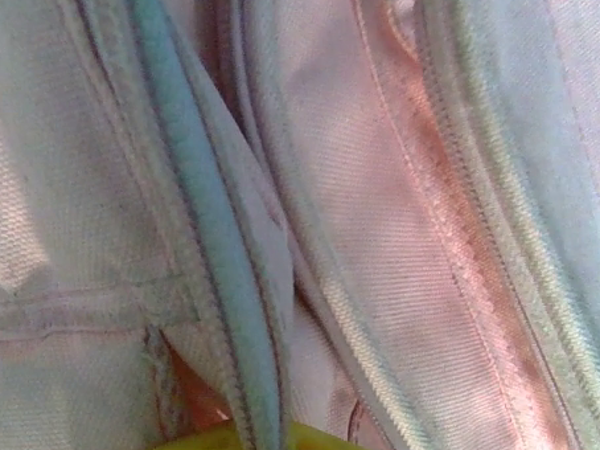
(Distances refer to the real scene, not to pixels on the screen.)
The distance separating pixel 15,265 and pixel 41,391 is roughly 22mm.
From pixel 398,275 to pixel 66,85 it is 87mm.
By my estimate, pixel 328,35 is 123mm from the camera.
The range from the camera to pixel 41,391 is 82mm.
